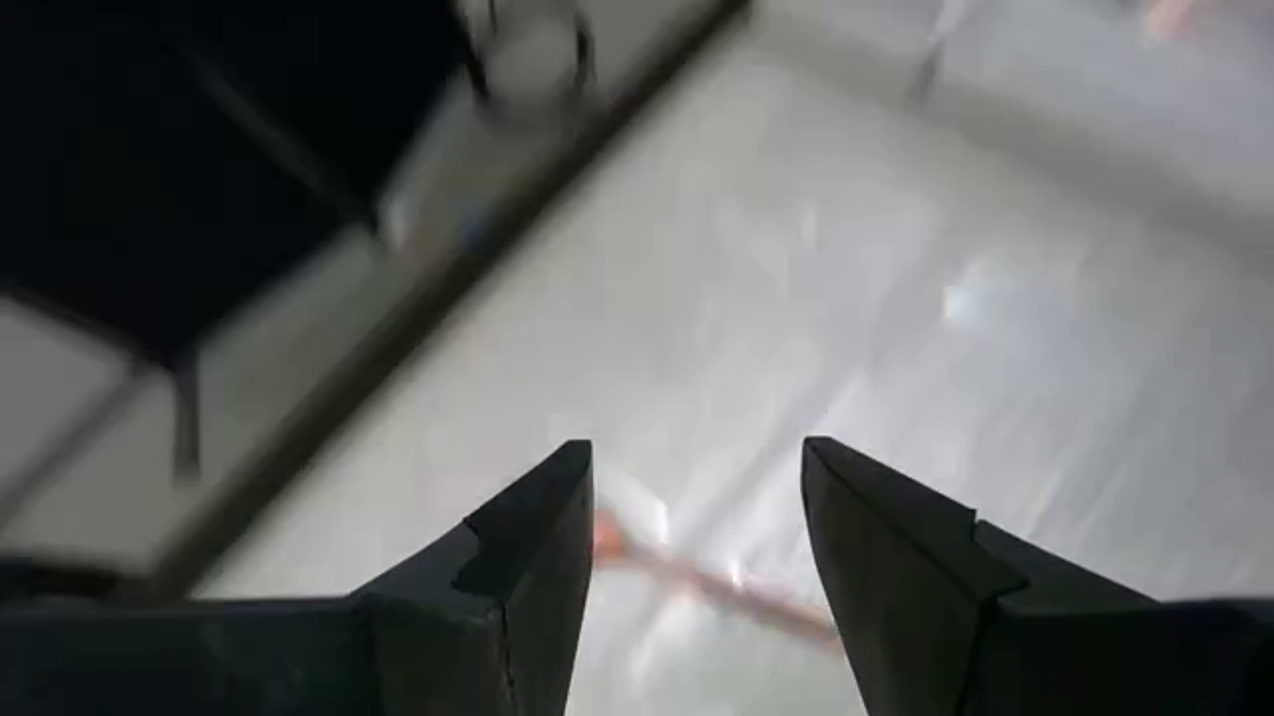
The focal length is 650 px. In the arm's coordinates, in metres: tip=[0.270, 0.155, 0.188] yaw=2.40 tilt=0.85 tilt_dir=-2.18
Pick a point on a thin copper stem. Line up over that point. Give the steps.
Thin copper stem: at (707, 579)
Where the gripper would land: (733, 615)
Error right in the picture ≈ -0.011 m
Error up in the picture ≈ 0.015 m
Picture right, in the arm's axes = (cos(yaw), sin(yaw)) = (cos(2.40), sin(2.40)) = (-0.737, 0.675)
Picture up, in the arm's axes = (-sin(yaw), cos(yaw)) = (-0.675, -0.737)
Move = error right × picture right + error up × picture up = -0.011 × (-0.737, 0.675) + 0.015 × (-0.675, -0.737) = (-0.002, -0.018) m
Goal = tip + move = (0.270, 0.155) + (-0.002, -0.018) = (0.268, 0.137) m
Length of the move = √((-0.002)² + (-0.018)²) = 0.018 m
Lined up before moving (within 0.02 m)? 0.018 < 0.02, so yes
